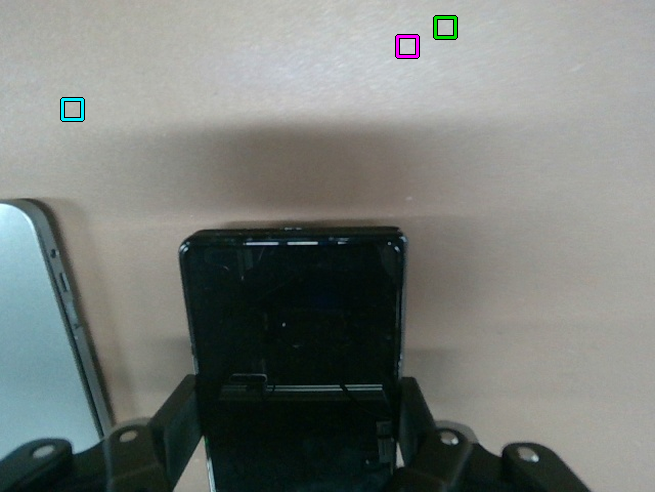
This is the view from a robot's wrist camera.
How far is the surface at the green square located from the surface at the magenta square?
roughly 13 mm
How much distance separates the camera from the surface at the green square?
roughly 127 mm
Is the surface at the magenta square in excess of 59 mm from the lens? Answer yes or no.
yes
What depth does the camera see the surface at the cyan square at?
roughly 141 mm
